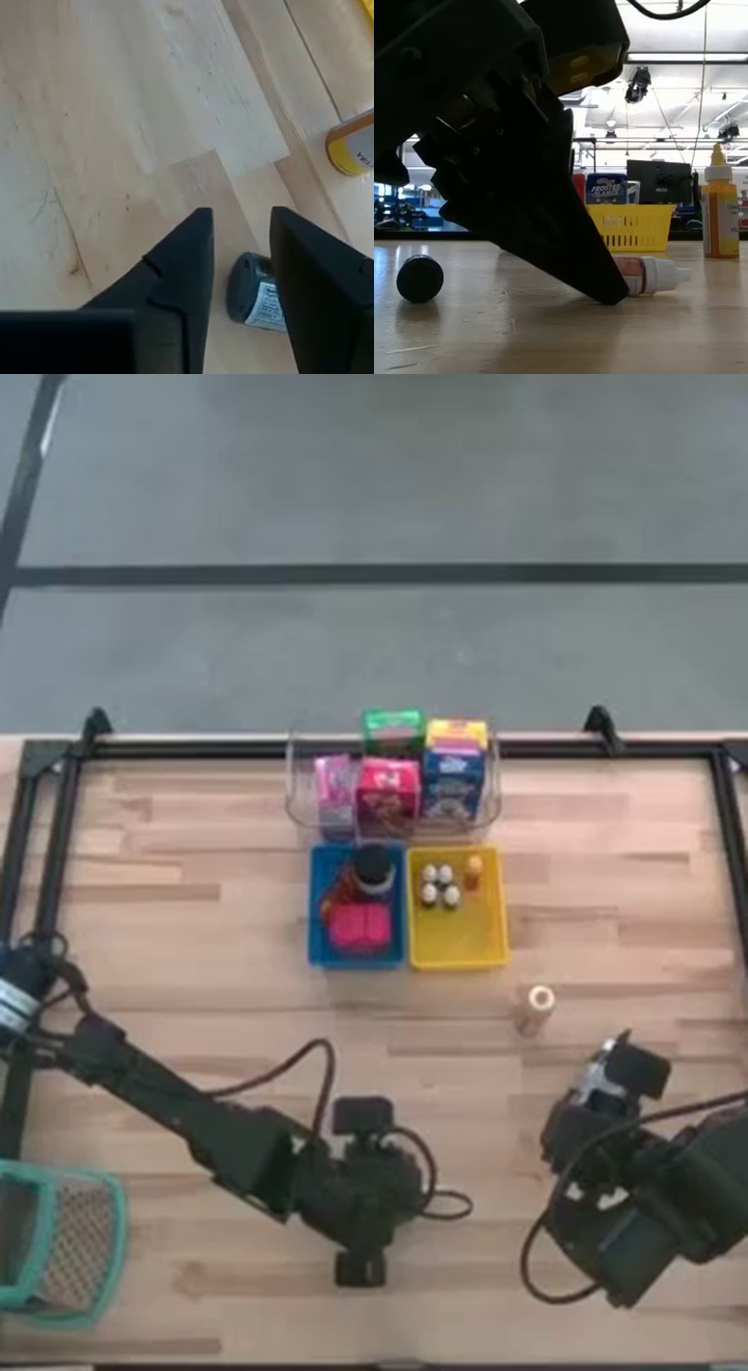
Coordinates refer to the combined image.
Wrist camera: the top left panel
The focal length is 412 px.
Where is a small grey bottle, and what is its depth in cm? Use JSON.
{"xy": [253, 294], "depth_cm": 18.9}
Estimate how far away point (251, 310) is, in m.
0.188
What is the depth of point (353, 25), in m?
0.286
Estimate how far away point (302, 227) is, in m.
0.091
